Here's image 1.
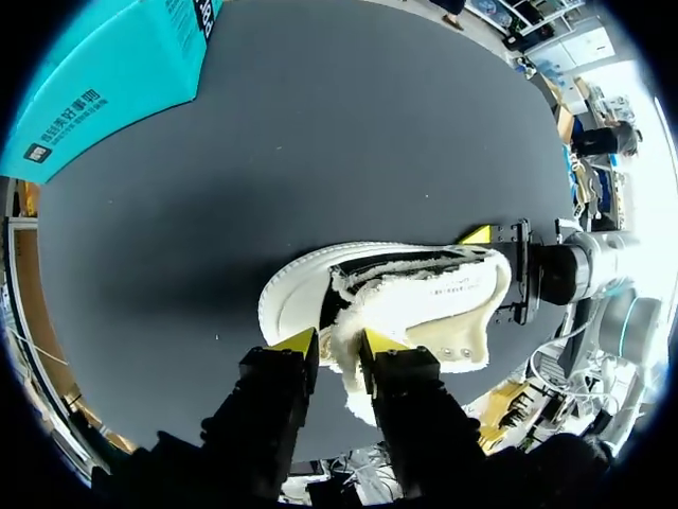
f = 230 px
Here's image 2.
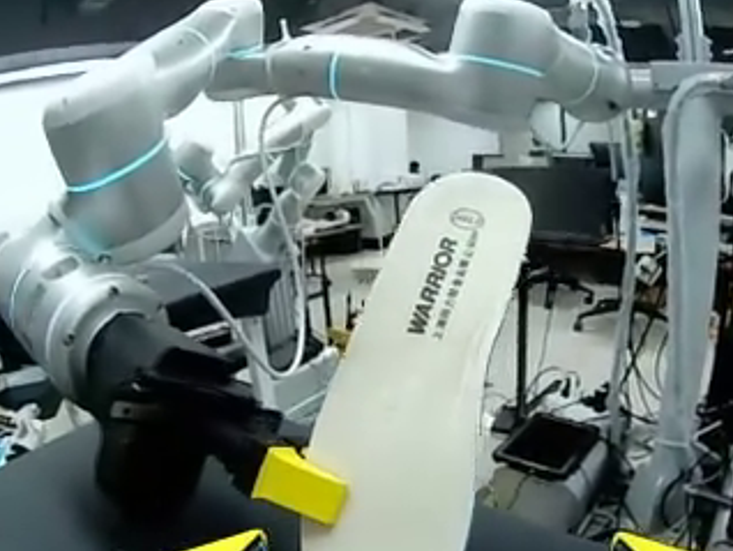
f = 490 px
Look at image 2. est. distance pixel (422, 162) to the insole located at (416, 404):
6995 mm
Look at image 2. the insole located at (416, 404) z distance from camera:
210 mm
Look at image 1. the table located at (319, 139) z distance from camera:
194 mm
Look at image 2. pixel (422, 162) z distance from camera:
6949 mm
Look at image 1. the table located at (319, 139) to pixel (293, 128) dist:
27 mm
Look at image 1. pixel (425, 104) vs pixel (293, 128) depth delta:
31 mm
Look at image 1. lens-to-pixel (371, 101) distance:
203 mm
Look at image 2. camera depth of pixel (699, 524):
865 mm
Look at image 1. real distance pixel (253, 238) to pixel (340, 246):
77 mm
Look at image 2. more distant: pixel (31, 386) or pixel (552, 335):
Pixel (552, 335)
